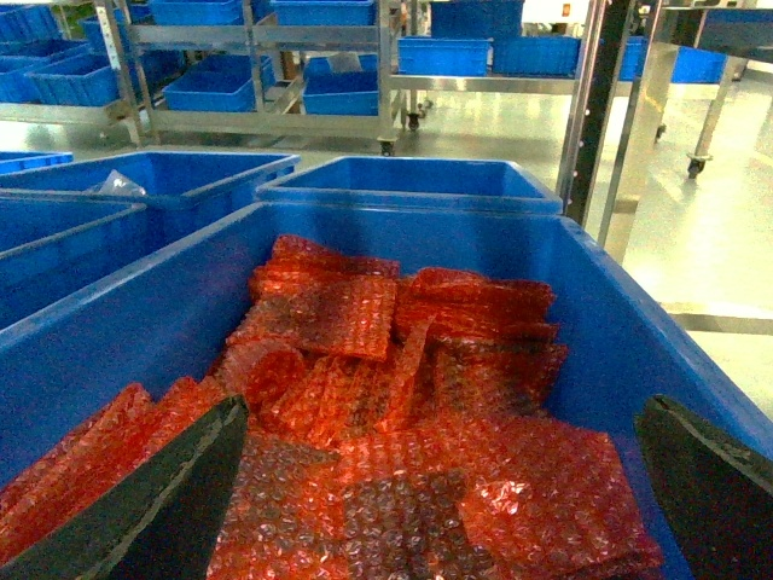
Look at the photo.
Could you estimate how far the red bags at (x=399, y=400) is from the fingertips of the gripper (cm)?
~22.8 cm
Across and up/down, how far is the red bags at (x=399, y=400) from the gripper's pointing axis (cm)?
0.8 cm to the left, 15.1 cm down
